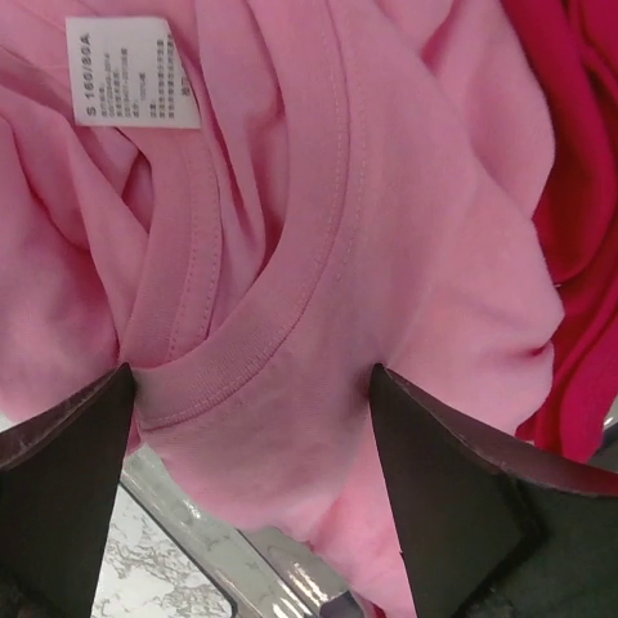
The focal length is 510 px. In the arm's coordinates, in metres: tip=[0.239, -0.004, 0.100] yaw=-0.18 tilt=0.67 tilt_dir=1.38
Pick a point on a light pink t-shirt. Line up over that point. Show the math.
Light pink t-shirt: at (362, 193)
Spot straight below the gripper: (249, 380)
Gap right in the image ≈ 0.030 m
Gap up in the image ≈ 0.053 m
Image right, in the arm's axes = (cos(yaw), sin(yaw)) = (cos(-0.18), sin(-0.18)) = (0.984, -0.179)
Image up, in the arm's axes = (-sin(yaw), cos(yaw)) = (0.179, 0.984)
Move = gap right × image right + gap up × image up = 0.030 × (0.984, -0.179) + 0.053 × (0.179, 0.984) = (0.039, 0.047) m
New position = tip + move = (0.239, -0.004) + (0.039, 0.047) = (0.278, 0.043) m
Length of the move = √(0.039² + 0.047²) = 0.061 m
Lined up already (within 0.02 m)? 0.061 ≥ 0.02, so no
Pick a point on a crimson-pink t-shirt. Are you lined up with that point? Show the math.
Crimson-pink t-shirt: at (607, 193)
Spot straight below the gripper: (249, 380)
Gap right in the image ≈ 0.114 m
Gap up in the image ≈ 0.054 m
Image right, in the arm's axes = (cos(yaw), sin(yaw)) = (cos(-0.18), sin(-0.18)) = (0.984, -0.179)
Image up, in the arm's axes = (-sin(yaw), cos(yaw)) = (0.179, 0.984)
Move = gap right × image right + gap up × image up = 0.114 × (0.984, -0.179) + 0.054 × (0.179, 0.984) = (0.122, 0.033) m
New position = tip + move = (0.239, -0.004) + (0.122, 0.033) = (0.361, 0.029) m
Length of the move = √(0.122² + 0.033²) = 0.126 m
Lined up (within 0.02 m)? 0.126 ≥ 0.02, so no
